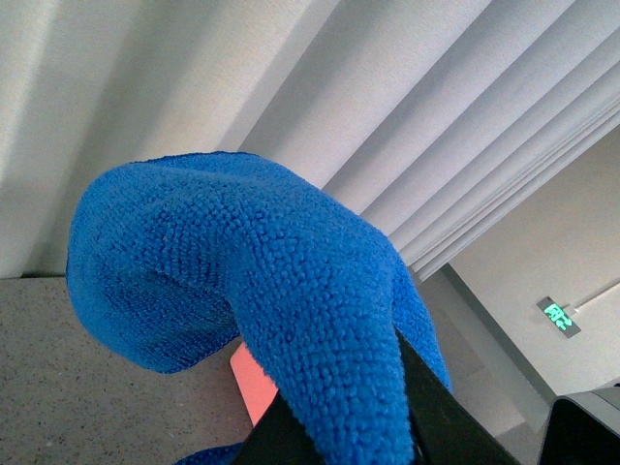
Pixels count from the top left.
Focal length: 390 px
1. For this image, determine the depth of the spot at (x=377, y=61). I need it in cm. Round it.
40
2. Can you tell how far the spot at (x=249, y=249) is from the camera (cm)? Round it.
8
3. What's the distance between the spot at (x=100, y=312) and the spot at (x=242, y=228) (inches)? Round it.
2
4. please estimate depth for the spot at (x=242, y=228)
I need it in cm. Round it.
8
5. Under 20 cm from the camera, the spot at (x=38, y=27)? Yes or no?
no
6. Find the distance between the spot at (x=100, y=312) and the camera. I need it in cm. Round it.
11
